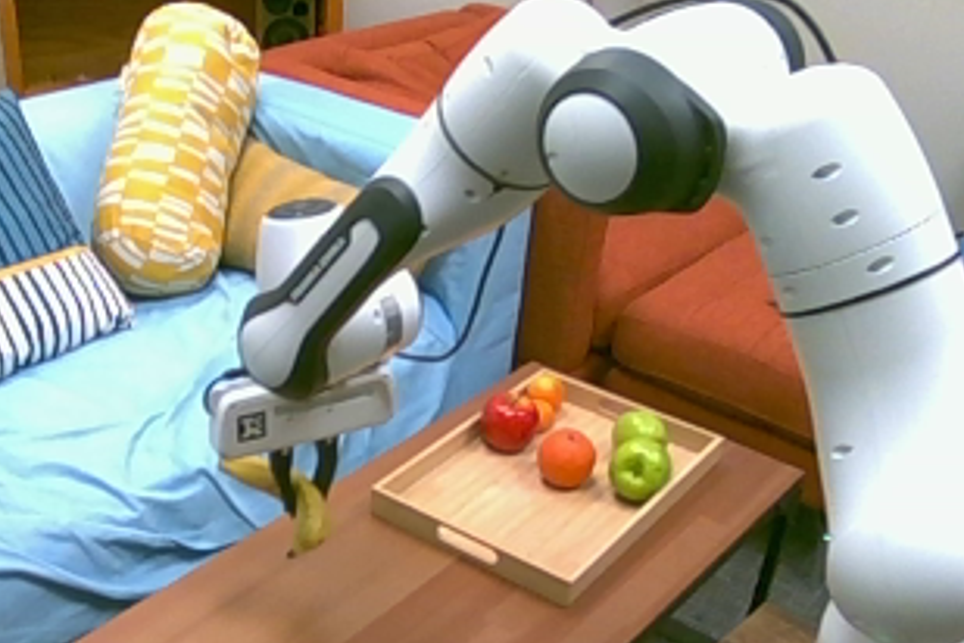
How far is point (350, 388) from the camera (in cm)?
128.1
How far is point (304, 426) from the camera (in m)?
1.280
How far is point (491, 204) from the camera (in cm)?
94.7
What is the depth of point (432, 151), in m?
0.938
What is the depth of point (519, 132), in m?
0.893
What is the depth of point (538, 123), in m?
0.884
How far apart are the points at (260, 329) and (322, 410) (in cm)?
21.7
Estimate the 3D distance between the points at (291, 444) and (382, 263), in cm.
34.8
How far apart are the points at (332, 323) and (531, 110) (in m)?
0.242
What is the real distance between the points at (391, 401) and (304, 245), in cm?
22.7
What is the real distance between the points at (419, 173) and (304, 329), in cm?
17.2
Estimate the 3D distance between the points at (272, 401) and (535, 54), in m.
0.484
